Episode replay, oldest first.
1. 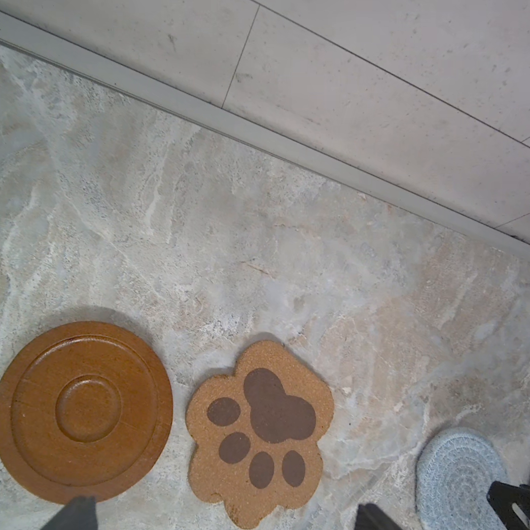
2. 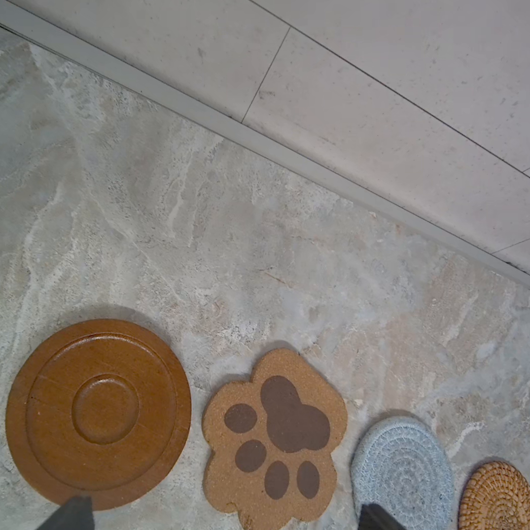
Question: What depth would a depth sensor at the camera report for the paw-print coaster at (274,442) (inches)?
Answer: 10.0 in

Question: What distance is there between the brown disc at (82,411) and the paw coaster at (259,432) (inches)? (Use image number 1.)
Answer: 5.0 in

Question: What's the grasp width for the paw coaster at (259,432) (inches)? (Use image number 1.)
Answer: 4.7 in

